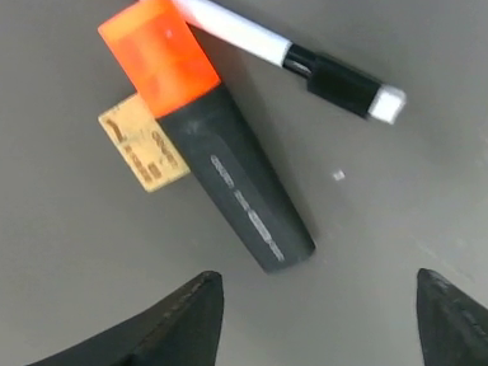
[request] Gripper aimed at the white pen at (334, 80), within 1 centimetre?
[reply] Nope.
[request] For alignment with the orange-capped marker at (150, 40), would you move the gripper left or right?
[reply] left
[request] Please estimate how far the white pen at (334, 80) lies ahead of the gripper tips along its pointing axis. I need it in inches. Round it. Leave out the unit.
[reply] 2
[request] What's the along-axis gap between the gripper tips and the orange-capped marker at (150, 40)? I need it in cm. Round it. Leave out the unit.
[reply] 6
